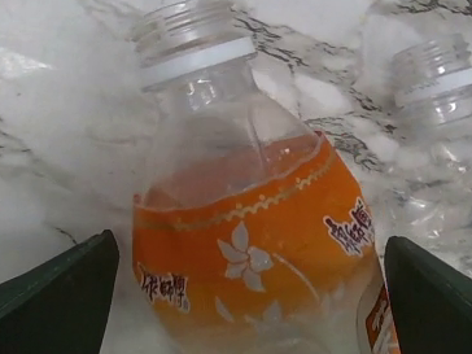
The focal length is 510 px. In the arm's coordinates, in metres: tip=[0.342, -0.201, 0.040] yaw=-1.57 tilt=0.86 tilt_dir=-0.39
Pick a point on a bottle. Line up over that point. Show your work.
Bottle: at (256, 261)
Where the gripper would land: (249, 248)
Error right in the picture ≈ -0.011 m
Error up in the picture ≈ 0.004 m
Picture right, in the arm's axes = (cos(yaw), sin(yaw)) = (cos(-1.57), sin(-1.57)) = (0.001, -1.000)
Picture up, in the arm's axes = (-sin(yaw), cos(yaw)) = (1.000, 0.001)
Move = error right · picture right + error up · picture up = -0.011 · (0.001, -1.000) + 0.004 · (1.000, 0.001) = (0.004, 0.011) m
New position = tip + move = (0.342, -0.201) + (0.004, 0.011) = (0.346, -0.190) m
Distance to move = √(0.004² + 0.011²) = 0.012 m
Lined up before the move (within 0.02 m)? 0.012 < 0.02, so yes
